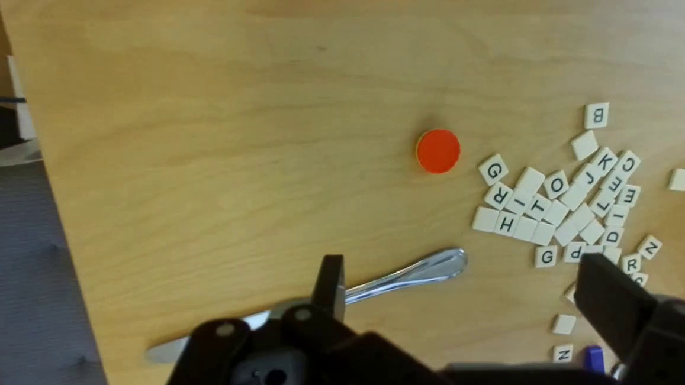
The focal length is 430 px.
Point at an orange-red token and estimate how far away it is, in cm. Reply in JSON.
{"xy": [438, 145], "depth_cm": 31.4}
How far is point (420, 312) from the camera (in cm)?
36.6
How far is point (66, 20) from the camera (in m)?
0.249
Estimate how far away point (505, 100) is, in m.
0.327
